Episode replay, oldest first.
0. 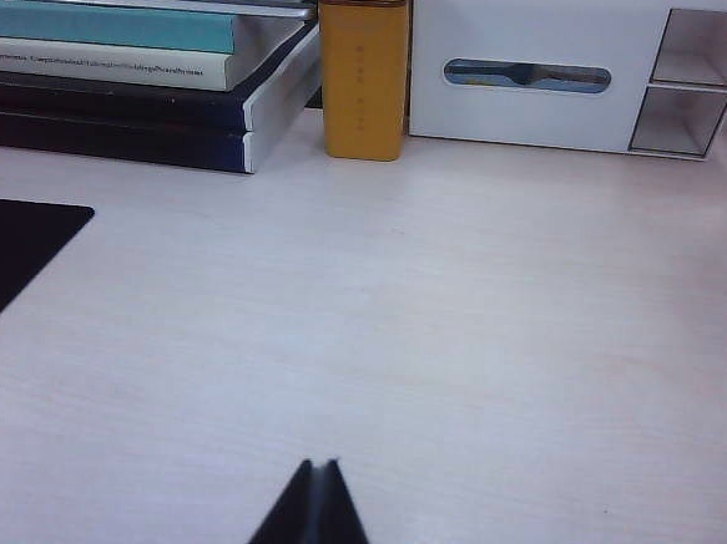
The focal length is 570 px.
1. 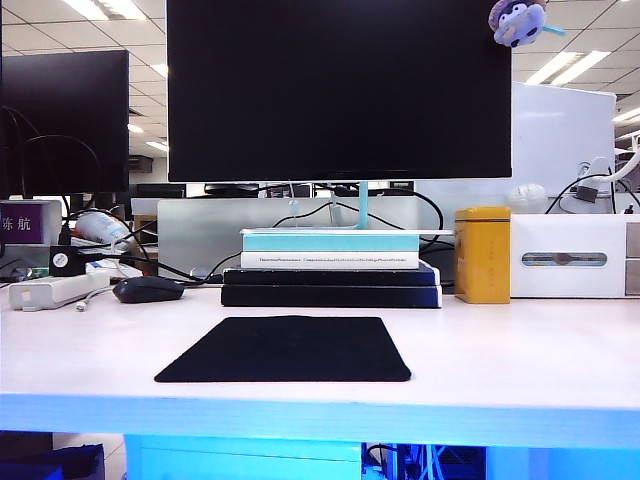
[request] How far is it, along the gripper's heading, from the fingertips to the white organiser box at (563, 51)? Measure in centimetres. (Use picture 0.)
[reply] 36.0 centimetres
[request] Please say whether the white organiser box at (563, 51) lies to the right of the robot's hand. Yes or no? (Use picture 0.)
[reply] Yes
